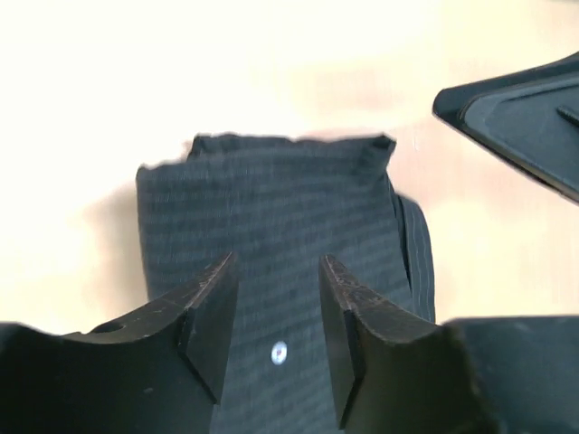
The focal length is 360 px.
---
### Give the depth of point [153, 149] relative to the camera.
In camera coordinates, point [153, 149] has a depth of 23.6 cm.

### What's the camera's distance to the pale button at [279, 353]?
In this image, the depth of the pale button at [279, 353] is roughly 24.6 cm.

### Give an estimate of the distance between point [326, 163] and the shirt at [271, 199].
Measured in 3D, the distance from point [326, 163] to the shirt at [271, 199] is 5.3 cm.

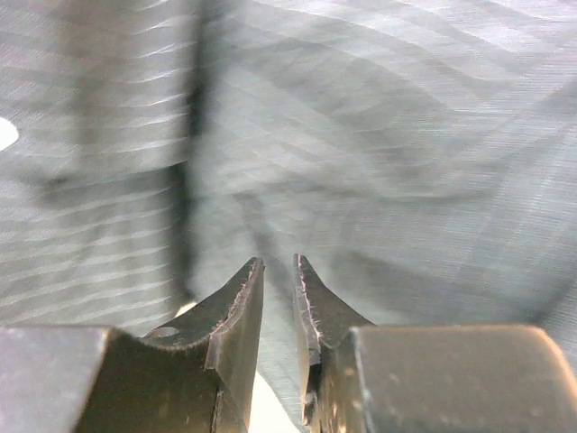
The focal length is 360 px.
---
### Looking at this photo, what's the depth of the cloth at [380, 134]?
The cloth at [380, 134] has a depth from the camera of 15.2 cm.

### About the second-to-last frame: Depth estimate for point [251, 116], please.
As far as I can tell, point [251, 116] is 26.2 cm from the camera.

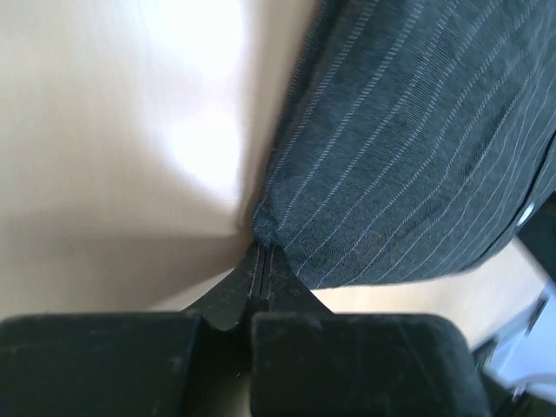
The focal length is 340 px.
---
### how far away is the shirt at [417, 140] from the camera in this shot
From the lens, the shirt at [417, 140] is about 14.5 cm away.

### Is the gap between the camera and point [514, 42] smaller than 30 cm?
yes

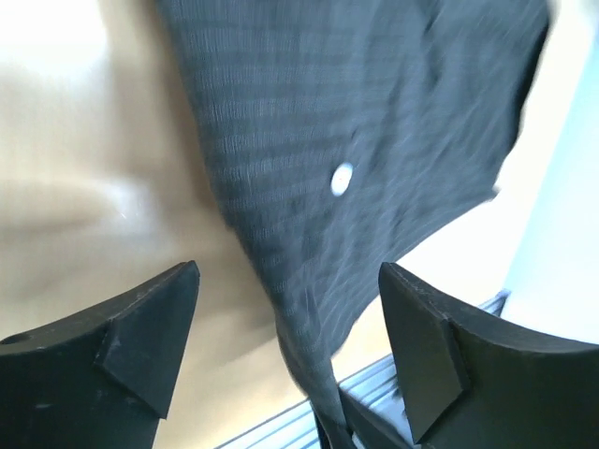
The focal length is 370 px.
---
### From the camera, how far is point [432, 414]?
The range from the camera to point [432, 414] is 9.1 cm.

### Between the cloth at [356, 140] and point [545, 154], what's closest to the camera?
Of the two, the cloth at [356, 140] and point [545, 154], the one nearest the camera is the cloth at [356, 140].

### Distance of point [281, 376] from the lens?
The camera sees point [281, 376] at a depth of 29.6 cm.

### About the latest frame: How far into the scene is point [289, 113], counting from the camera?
Relative to the camera, point [289, 113] sits at a depth of 18.6 cm.

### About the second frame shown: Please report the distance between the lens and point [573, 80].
The camera is separated from point [573, 80] by 11.1 cm.

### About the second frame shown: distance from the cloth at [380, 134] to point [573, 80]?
Straight-line distance, the cloth at [380, 134] to point [573, 80]: 6.6 cm.

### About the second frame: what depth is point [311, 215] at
As far as I can tell, point [311, 215] is 18.5 cm from the camera.

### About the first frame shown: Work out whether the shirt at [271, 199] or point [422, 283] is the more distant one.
Of the shirt at [271, 199] and point [422, 283], the camera is farther from point [422, 283].

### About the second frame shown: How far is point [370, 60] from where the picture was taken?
The depth of point [370, 60] is 14.9 cm.

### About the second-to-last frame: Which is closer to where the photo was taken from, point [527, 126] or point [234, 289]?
Of point [527, 126] and point [234, 289], the one in front from the camera's view is point [234, 289].

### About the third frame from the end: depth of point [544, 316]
From where the picture was taken, point [544, 316] is about 12.6 cm away.

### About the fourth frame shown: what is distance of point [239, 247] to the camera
Point [239, 247] has a depth from the camera of 22.1 cm.

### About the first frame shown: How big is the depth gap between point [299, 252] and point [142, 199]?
Behind point [142, 199], at a greater camera distance, sits point [299, 252], by 4.5 cm.

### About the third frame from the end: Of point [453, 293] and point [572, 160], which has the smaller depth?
Between point [453, 293] and point [572, 160], the one more in the foreground is point [572, 160].

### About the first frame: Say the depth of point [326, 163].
From the lens, point [326, 163] is about 26.4 cm away.

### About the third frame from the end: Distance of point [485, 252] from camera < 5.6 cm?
no

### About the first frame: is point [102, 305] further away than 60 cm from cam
no

